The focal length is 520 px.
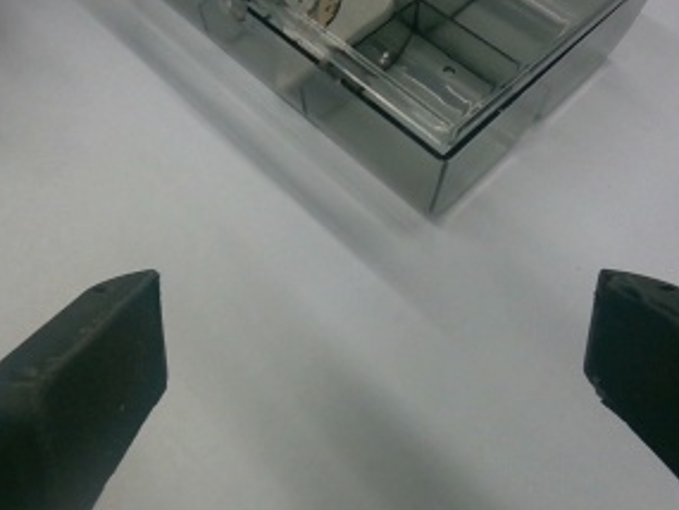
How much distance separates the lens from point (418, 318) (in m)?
0.18

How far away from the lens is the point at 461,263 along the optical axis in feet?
0.60

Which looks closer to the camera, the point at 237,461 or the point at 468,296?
the point at 237,461

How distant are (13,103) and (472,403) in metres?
0.22

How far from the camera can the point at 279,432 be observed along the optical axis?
0.531 ft

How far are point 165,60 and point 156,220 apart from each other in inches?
3.07

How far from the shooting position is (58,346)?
69 mm

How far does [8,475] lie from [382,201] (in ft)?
0.50

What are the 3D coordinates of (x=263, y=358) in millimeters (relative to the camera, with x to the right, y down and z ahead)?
(-25, 35, 171)

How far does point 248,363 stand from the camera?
0.560ft

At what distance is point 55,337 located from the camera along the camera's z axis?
0.235 ft

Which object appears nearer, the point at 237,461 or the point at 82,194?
the point at 237,461

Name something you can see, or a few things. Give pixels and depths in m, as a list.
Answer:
- box (422, 60): 0.215 m

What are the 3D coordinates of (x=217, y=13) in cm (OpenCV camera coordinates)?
(-4.7, -9.2, 19.8)

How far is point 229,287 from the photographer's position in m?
0.18

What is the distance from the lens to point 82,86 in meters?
0.22

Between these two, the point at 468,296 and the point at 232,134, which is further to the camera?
the point at 232,134

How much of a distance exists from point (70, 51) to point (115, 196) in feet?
0.27
